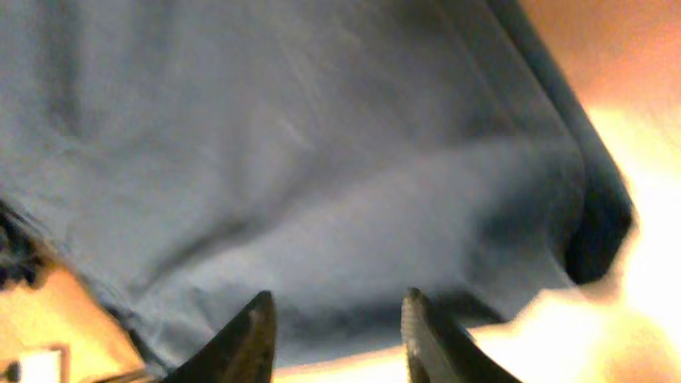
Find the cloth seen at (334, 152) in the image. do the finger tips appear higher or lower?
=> lower
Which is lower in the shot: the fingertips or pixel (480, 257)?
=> the fingertips
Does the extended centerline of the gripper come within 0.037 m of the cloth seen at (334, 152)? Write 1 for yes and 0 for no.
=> 1
